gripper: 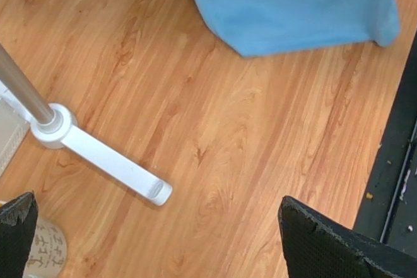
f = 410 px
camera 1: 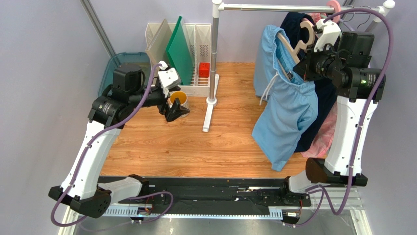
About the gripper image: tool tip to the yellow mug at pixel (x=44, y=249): 31.8 cm
